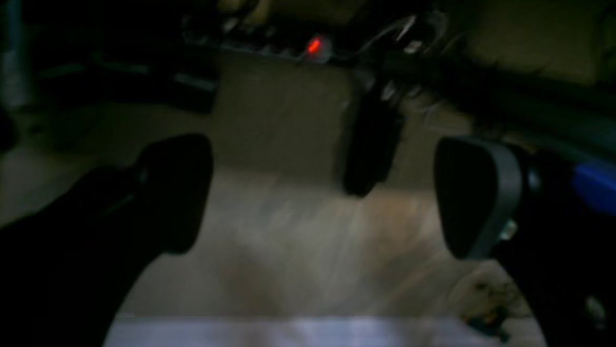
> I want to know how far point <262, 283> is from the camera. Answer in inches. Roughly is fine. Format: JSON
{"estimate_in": 41}
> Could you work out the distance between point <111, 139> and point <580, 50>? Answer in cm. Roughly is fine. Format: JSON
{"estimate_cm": 127}
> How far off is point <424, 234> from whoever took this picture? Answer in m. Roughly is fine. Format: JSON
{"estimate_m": 1.03}
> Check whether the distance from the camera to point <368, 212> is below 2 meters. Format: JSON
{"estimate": true}
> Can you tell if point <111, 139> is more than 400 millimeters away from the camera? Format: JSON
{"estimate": true}
